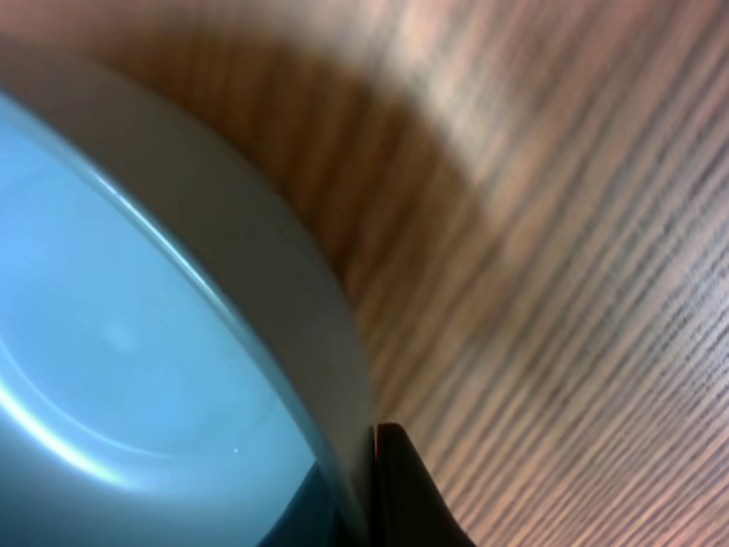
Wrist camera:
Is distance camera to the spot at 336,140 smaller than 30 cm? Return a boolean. True
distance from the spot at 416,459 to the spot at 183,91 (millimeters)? 93
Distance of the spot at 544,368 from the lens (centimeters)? 11.8
